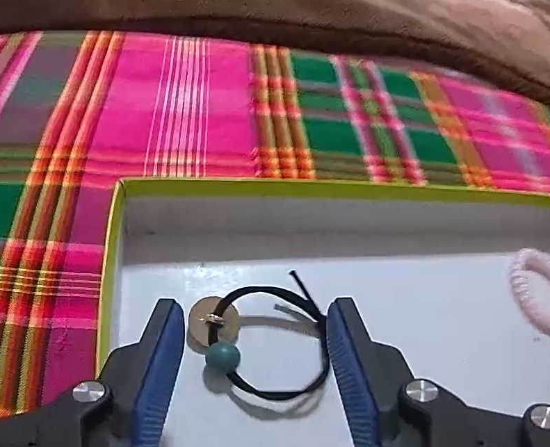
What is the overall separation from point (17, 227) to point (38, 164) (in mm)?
43

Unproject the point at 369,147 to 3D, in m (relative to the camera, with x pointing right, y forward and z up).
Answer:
(0.062, 0.270, 0.049)

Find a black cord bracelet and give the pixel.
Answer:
(264,339)

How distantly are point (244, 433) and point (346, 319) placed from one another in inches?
2.90

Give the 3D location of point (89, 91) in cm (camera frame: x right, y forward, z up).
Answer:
(-11.9, 24.6, 8.4)

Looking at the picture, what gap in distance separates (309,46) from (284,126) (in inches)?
14.88

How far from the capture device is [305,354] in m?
0.174

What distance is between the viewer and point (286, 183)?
0.189 metres

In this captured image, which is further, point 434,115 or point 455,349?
point 434,115

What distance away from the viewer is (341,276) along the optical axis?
0.201 metres

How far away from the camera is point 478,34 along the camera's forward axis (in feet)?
2.182

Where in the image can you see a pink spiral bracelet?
[542,287]

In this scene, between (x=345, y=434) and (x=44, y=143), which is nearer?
(x=345, y=434)

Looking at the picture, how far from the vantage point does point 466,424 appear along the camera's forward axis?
68 mm

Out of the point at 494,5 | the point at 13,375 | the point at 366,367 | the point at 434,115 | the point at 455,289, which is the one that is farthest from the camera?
the point at 494,5

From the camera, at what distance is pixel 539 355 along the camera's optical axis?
0.645 ft

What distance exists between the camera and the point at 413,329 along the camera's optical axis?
0.628 feet

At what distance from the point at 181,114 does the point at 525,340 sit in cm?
24.1

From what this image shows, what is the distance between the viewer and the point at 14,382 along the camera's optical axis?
0.136 meters
